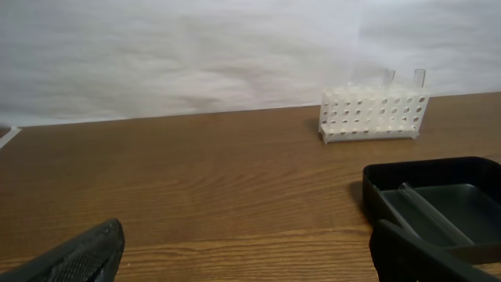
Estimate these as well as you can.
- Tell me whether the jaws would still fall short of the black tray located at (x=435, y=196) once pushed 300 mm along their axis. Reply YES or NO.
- NO.
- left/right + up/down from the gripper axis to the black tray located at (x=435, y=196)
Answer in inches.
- 10.1 in right, 5.8 in down.
